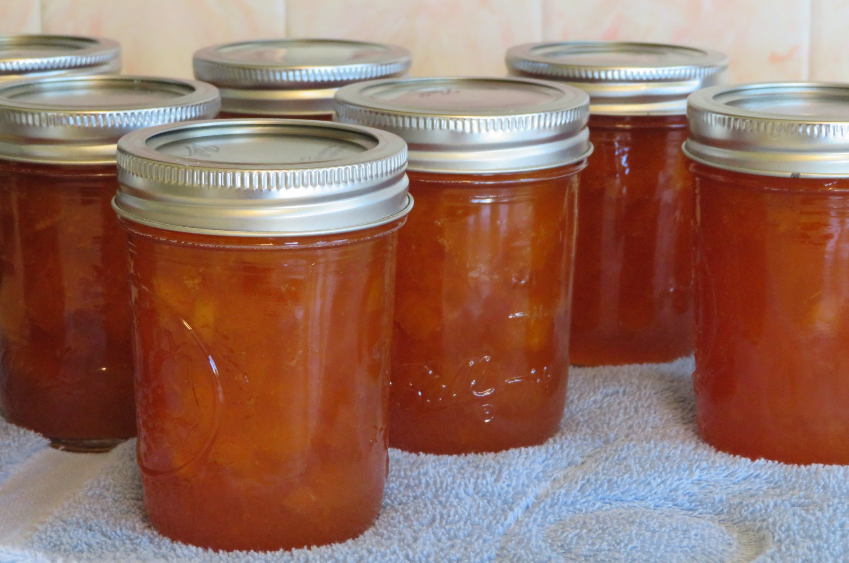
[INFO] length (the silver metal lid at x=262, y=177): 6.9 cm.
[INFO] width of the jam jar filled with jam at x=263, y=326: 6.2 cm.
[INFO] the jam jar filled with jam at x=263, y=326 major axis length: 10.6 cm.
